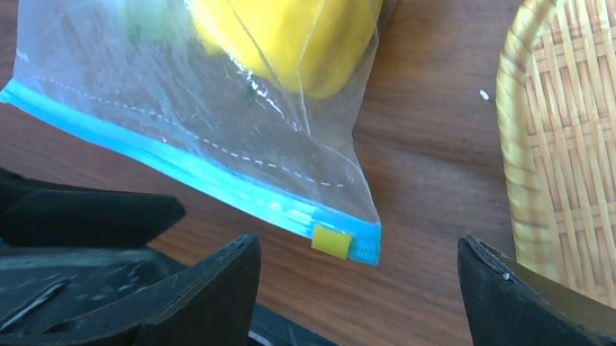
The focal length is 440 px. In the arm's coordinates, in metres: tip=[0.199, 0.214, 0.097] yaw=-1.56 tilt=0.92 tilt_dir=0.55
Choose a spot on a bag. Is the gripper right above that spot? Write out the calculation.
Bag: pixel (296, 156)
Where the gripper would land: (362, 242)
Gap right in the image: about -0.020 m
Gap up in the image: about 0.029 m
Image right, in the arm's axes = (cos(yaw), sin(yaw)) = (cos(-1.56), sin(-1.56)) = (0.011, -1.000)
Image up, in the arm's axes = (-sin(yaw), cos(yaw)) = (1.000, 0.011)
Move = gap right * image right + gap up * image up = -0.020 * (0.011, -1.000) + 0.029 * (1.000, 0.011) = (0.029, 0.020) m
Goal = tip + move = (0.199, 0.214) + (0.029, 0.020) = (0.228, 0.234) m
Length of the move = sqrt(0.029^2 + 0.020^2) = 0.035 m
Lined up (within 0.02 m)? 0.035 >= 0.02, so no
